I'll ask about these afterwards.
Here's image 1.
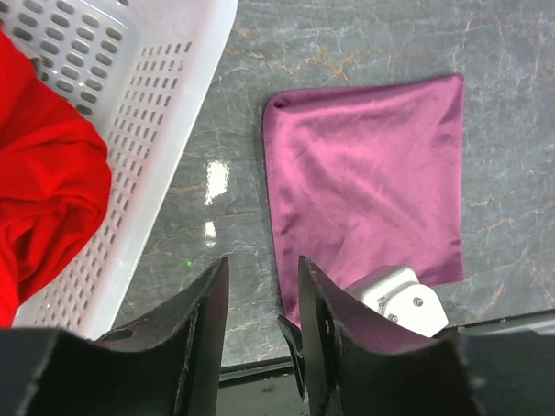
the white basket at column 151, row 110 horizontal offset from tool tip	0.066 m to the left
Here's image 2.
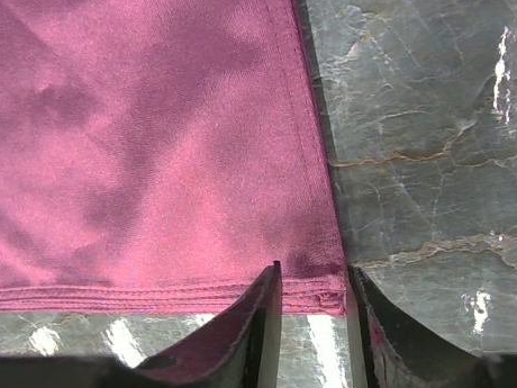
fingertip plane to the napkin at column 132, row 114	0.042 m
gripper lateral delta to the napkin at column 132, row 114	0.061 m to the left
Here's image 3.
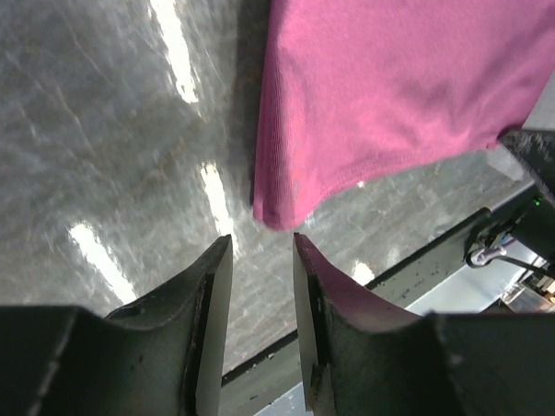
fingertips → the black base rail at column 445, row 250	0.339 m
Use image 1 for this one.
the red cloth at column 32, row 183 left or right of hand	left
